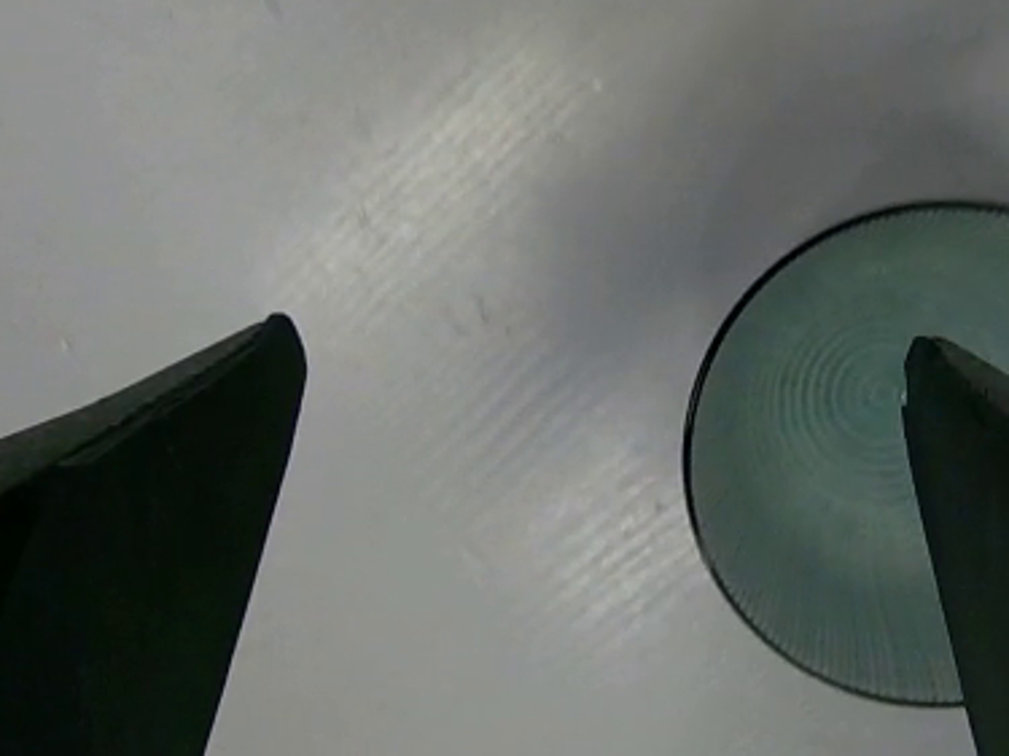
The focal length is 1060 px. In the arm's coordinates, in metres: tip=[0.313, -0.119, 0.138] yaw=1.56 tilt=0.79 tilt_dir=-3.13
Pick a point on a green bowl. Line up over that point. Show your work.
Green bowl: pixel (803, 512)
Where the gripper would land: (637, 252)
Error right in the picture ~ 0.041 m
Error up in the picture ~ -0.058 m
Picture right, in the arm's axes = (cos(yaw), sin(yaw)) = (cos(1.56), sin(1.56)) = (0.011, 1.000)
Picture up, in the arm's axes = (-sin(yaw), cos(yaw)) = (-1.000, 0.011)
Move = error right * picture right + error up * picture up = 0.041 * (0.011, 1.000) + (-0.058) * (-1.000, 0.011) = (0.058, 0.040) m
New position = tip + move = (0.313, -0.119) + (0.058, 0.040) = (0.371, -0.079) m
Distance to move = sqrt(0.058**2 + 0.040**2) = 0.070 m
Lined up already (within 0.02 m)? 0.070 >= 0.02, so no
